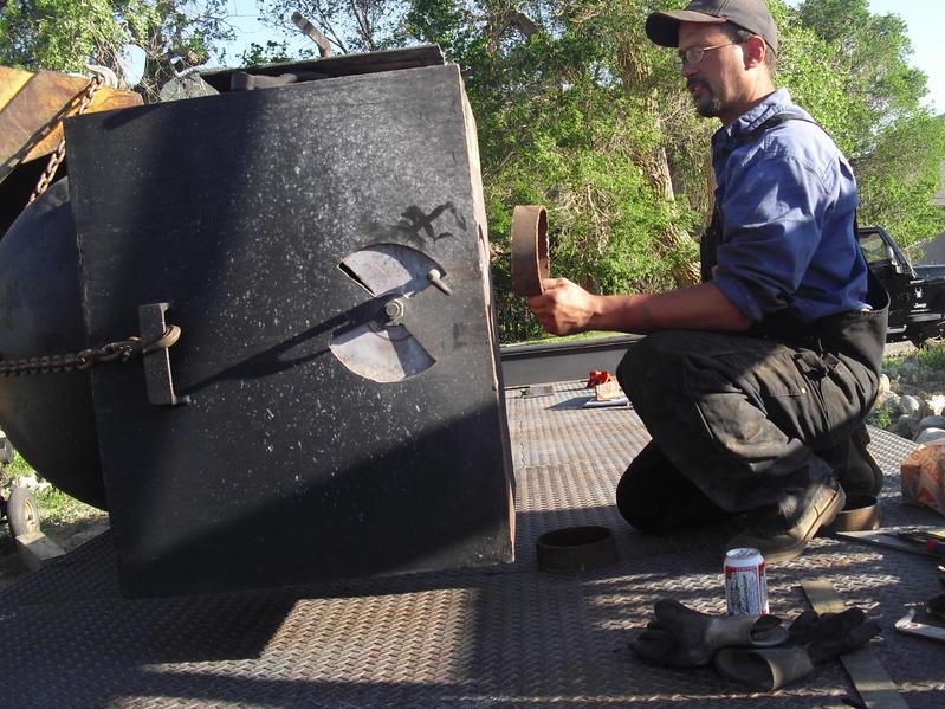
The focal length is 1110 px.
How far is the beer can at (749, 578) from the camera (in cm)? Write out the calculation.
Opposite edges: (742, 547), (748, 616)
Real size ~ 11.5 cm
Size in the image = sqrt((748 - 742)**2 + (616 - 547)**2) = 69 px
Distance from the camera = focal length * real size / size in the image = 1110 * 11.5 / 69 = 185.0 cm
